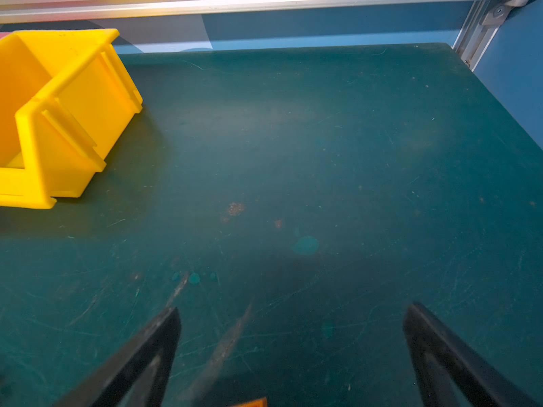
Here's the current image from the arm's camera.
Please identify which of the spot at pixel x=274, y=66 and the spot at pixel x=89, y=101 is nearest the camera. The spot at pixel x=89, y=101
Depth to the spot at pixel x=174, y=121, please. 27.0 centimeters
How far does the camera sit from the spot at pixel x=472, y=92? 26.6 centimeters
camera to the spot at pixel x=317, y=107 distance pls 26.9 centimeters
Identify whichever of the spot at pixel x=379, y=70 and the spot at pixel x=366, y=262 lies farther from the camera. The spot at pixel x=379, y=70
